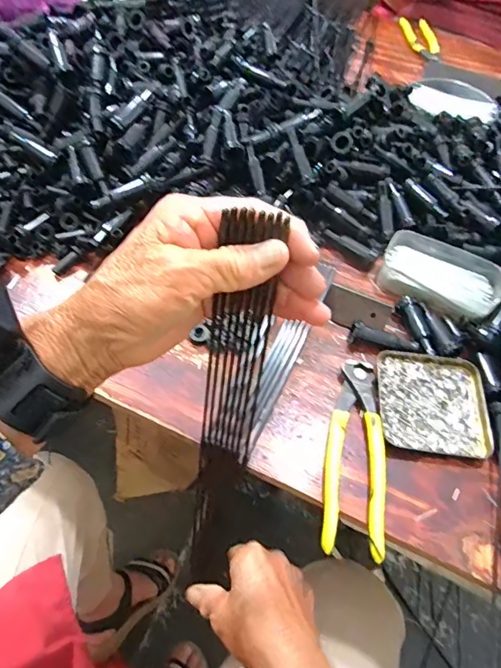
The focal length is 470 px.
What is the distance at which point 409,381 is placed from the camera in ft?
1.451

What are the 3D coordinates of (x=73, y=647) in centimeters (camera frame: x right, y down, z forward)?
(-17.6, 31.3, 47.0)

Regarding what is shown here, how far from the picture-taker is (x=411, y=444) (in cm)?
40.9

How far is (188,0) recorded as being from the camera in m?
0.692

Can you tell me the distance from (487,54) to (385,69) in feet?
0.735

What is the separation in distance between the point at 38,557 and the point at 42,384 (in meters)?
0.355

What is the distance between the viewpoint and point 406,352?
458 millimetres

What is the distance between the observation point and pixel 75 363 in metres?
0.250

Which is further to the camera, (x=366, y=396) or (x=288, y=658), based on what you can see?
(x=366, y=396)

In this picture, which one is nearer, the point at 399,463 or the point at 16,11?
the point at 399,463

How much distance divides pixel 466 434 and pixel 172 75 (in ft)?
1.707

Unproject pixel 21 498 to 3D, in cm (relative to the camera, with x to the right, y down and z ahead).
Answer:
(-25.5, 18.4, 52.4)

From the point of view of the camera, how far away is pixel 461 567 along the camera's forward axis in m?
0.361

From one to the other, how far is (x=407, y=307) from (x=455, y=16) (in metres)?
0.964

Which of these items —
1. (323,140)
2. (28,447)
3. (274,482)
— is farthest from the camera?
(323,140)

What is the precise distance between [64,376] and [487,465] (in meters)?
0.353

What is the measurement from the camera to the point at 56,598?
1.615 ft

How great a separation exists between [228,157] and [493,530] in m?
0.436

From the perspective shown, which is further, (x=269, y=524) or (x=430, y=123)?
(x=269, y=524)

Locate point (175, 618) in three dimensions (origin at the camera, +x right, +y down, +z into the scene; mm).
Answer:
(-149, 565, 935)

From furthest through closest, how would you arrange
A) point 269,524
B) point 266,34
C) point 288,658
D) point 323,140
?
point 269,524 > point 266,34 > point 323,140 > point 288,658

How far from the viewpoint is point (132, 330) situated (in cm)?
23.6

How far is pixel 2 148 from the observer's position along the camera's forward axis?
53.8 centimetres
